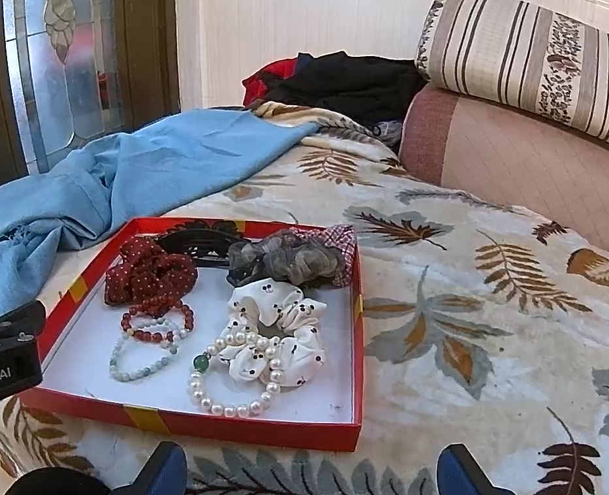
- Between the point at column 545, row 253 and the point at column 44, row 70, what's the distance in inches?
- around 48.2 in
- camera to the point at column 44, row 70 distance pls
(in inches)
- around 34.0 in
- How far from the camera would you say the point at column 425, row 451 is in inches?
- around 9.2 in
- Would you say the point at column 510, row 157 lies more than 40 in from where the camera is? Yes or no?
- no
